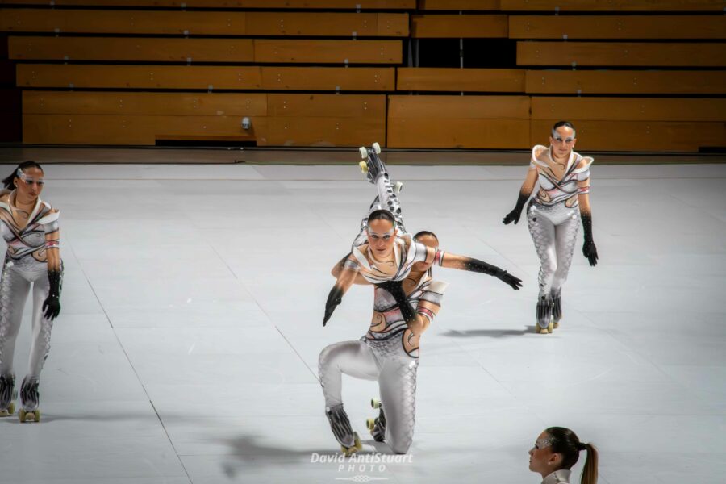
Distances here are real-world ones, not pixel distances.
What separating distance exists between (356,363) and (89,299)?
6.79 metres

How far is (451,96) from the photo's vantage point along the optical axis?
113ft

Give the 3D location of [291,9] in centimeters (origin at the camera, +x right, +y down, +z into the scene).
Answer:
(-105, -342, 3419)

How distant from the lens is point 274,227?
943 inches

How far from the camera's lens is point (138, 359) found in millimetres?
15391

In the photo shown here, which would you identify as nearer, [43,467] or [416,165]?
[43,467]

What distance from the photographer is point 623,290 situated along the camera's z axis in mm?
19625

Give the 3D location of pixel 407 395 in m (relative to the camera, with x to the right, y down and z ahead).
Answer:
(0.23, 0.78, 11.78)

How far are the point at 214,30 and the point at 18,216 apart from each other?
2147 centimetres

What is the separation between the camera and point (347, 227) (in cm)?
2389

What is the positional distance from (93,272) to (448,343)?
181 inches

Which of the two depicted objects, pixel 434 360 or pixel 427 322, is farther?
pixel 434 360

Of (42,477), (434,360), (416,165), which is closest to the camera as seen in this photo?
(42,477)

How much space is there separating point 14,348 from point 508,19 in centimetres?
2089

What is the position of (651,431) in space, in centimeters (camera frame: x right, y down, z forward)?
(163, 107, 1312)

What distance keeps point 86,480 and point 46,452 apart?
30.1 inches

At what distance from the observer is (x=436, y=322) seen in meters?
17.7

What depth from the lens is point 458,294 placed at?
63.8ft

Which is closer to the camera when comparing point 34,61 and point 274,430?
point 274,430

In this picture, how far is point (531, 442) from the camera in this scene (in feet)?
41.6

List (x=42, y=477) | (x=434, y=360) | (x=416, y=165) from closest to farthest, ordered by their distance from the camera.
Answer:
1. (x=42, y=477)
2. (x=434, y=360)
3. (x=416, y=165)

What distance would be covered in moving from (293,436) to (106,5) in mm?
21484

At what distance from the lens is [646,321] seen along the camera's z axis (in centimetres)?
1775
